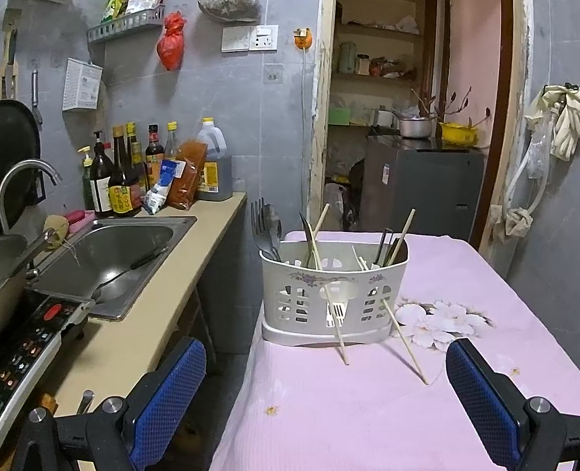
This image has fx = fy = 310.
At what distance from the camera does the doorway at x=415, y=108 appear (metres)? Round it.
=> 1.92 metres
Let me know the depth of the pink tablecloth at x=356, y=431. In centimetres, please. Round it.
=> 27 centimetres
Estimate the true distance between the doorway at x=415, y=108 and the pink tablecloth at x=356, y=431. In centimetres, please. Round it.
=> 216 centimetres
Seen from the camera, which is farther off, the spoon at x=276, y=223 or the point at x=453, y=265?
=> the point at x=453, y=265
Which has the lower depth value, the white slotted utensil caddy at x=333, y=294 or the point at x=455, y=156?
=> the white slotted utensil caddy at x=333, y=294
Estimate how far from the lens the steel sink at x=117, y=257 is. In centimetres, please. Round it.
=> 79 centimetres
